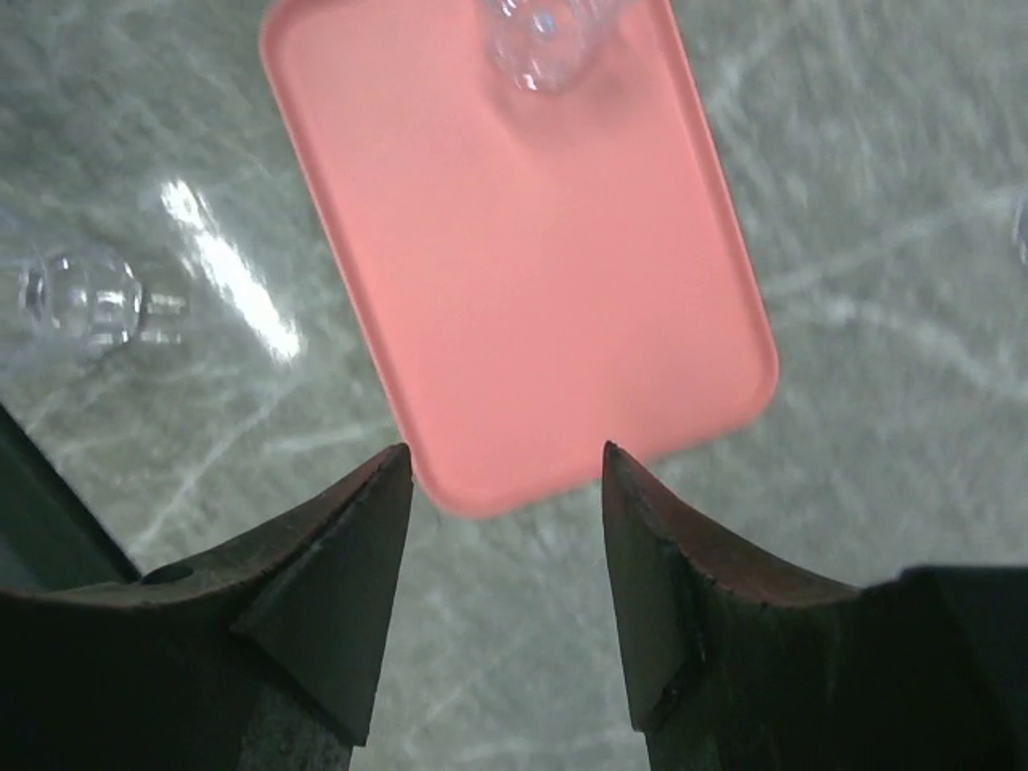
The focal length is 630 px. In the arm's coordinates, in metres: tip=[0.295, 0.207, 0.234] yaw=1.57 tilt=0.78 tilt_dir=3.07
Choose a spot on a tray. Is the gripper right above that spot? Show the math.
Tray: pixel (540, 252)
Going straight down, the gripper lands at: (494, 378)
Offset right in the picture ≈ 0.026 m
Offset up in the picture ≈ 0.073 m
Picture right, in the arm's axes = (cos(yaw), sin(yaw)) = (cos(1.57), sin(1.57)) = (0.001, 1.000)
Picture up, in the arm's axes = (-sin(yaw), cos(yaw)) = (-1.000, 0.001)
Move = offset right · picture right + offset up · picture up = 0.026 · (0.001, 1.000) + 0.073 · (-1.000, 0.001) = (-0.073, 0.026) m
Goal = tip + move = (0.295, 0.207) + (-0.073, 0.026) = (0.222, 0.233) m
Distance to move = √((-0.073)² + 0.026²) = 0.077 m
Lined up (within 0.02 m)? 0.077 ≥ 0.02, so no
